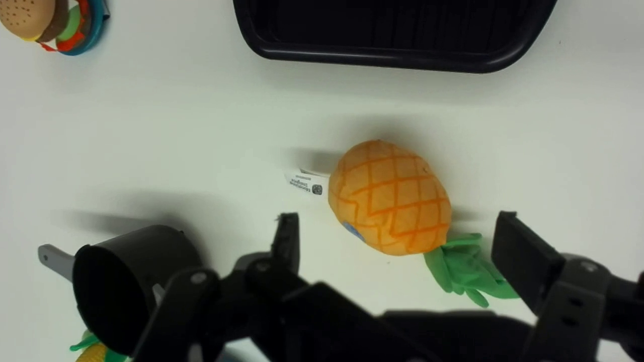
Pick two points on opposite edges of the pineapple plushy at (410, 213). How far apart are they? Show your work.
Real span ~ 19.1 cm
Edge pixels: (340, 158), (516, 297)
Span in pixels = sqrt((516 - 340)**2 + (297 - 158)**2) = 224 px
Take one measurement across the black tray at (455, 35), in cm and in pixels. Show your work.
Real span ~ 23.7 cm
Edge pixels: (243, 36), (537, 36)
Span in pixels = 537 - 243 = 294 px
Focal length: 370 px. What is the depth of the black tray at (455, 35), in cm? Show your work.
Depth = focal length * real span / span in pixels = 370 * 23.7 / 294 = 29.8 cm
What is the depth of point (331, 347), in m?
0.08
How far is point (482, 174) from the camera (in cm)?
31.7
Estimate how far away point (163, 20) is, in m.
0.38
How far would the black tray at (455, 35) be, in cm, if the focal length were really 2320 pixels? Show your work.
Depth = focal length * real span / span in pixels = 2320 * 23.7 / 294 = 187.0 cm
